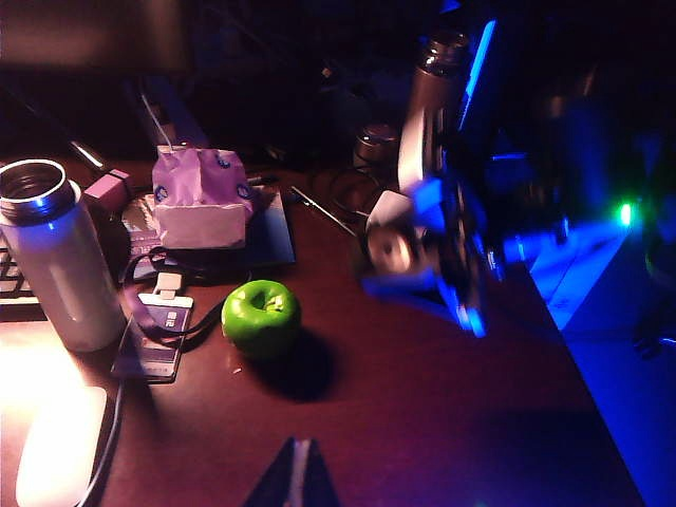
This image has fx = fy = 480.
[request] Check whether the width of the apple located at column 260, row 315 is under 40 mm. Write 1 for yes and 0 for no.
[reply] 0
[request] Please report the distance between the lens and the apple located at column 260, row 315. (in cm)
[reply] 47.0 cm
